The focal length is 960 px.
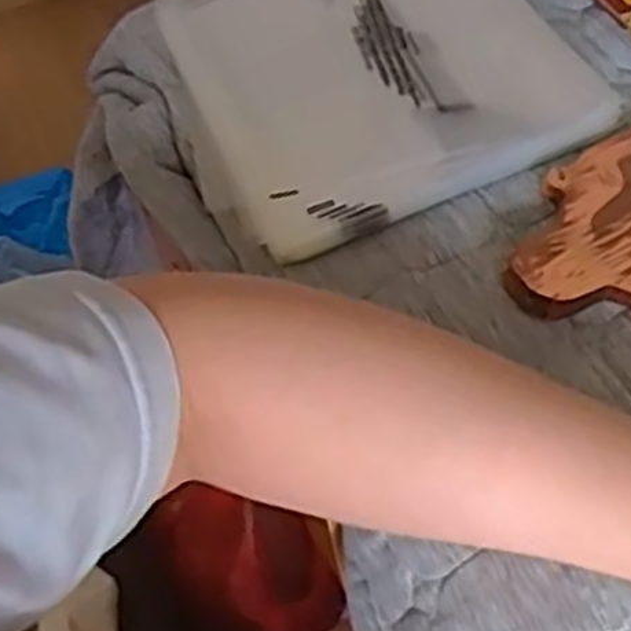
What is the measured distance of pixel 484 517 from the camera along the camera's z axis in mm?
377

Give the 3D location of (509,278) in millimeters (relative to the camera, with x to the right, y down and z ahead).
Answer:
(95, -18, 464)

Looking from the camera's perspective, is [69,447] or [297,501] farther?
[297,501]

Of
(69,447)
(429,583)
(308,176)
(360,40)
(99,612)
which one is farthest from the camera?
(99,612)

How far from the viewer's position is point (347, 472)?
0.38 m

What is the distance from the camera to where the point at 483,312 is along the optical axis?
1.512 feet

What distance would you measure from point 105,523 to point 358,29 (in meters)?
0.33

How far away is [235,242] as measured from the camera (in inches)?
19.62

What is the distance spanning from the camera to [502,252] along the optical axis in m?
0.48

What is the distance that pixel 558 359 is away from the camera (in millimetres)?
451

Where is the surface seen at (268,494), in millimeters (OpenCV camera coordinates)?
(-18, 71, 407)

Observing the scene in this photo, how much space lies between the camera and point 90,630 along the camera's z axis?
71.5 cm

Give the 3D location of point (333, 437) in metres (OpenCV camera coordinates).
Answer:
(0.008, 0.045, 0.374)

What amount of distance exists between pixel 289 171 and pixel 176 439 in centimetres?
17.8

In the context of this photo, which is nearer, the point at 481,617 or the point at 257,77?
the point at 481,617

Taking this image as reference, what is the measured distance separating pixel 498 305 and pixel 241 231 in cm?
13.6

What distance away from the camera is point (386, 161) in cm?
50.7

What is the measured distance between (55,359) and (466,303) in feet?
0.67

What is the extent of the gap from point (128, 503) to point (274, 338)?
78mm

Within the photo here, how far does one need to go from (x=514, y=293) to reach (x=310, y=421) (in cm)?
14.0

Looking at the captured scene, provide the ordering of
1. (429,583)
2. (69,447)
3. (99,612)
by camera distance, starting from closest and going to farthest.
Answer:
1. (69,447)
2. (429,583)
3. (99,612)

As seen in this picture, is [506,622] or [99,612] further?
[99,612]

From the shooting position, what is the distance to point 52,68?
1702 mm
